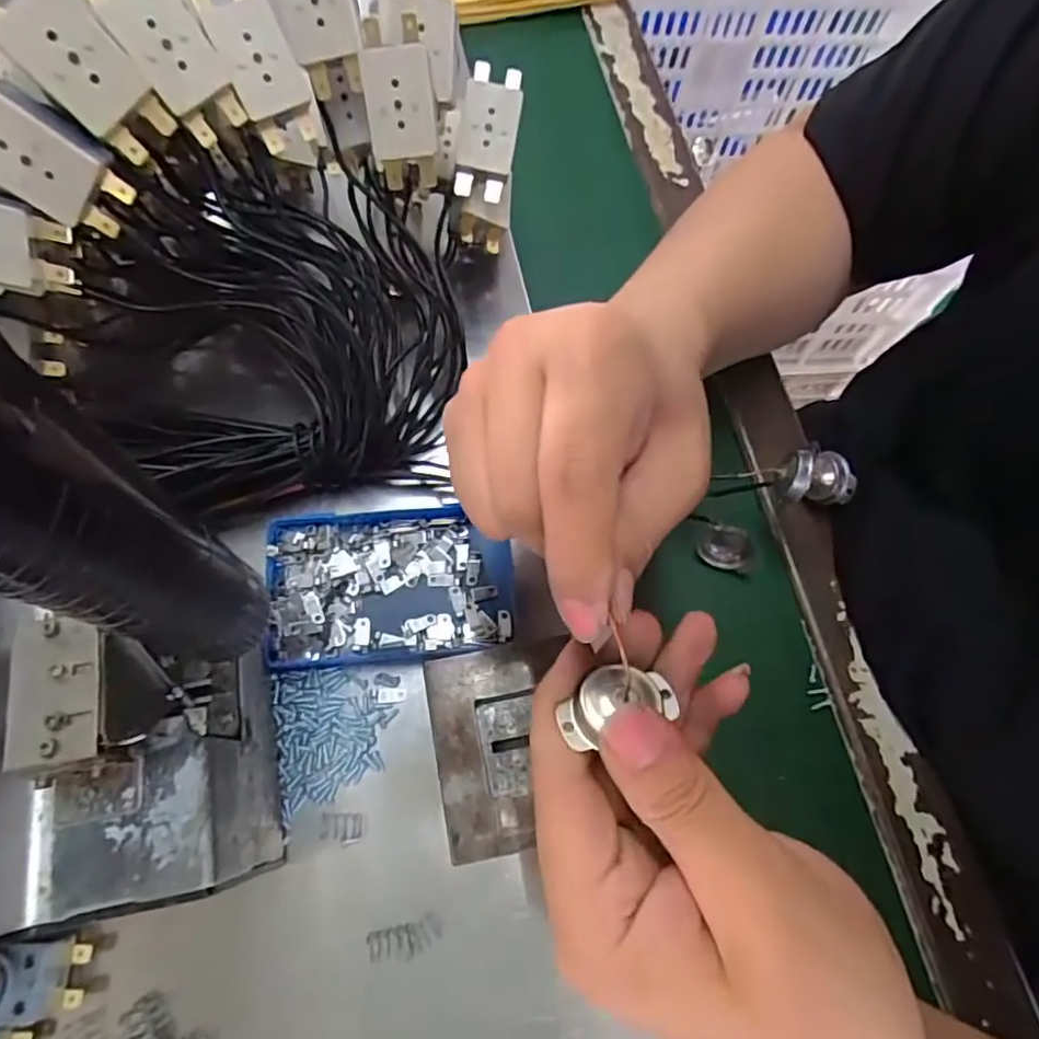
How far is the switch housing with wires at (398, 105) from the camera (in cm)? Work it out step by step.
Edges: (397, 43), (421, 189)
Actual span ≈ 6.0 cm
Span in the image = √((421 − 397)² + (189 − 43)²) = 148 px
Focal length ≈ 640 px
Depth = focal length × actual span / span in the image = 640 × 6.0 / 148 = 25.9 cm
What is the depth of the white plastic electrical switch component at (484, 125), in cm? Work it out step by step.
Edges: (487, 63), (466, 197)
Actual span ≈ 6.4 cm
Span in the image = √((487 − 466)² + (197 − 63)²) = 136 px
Depth = focal length × actual span / span in the image = 640 × 6.4 / 136 = 30.1 cm
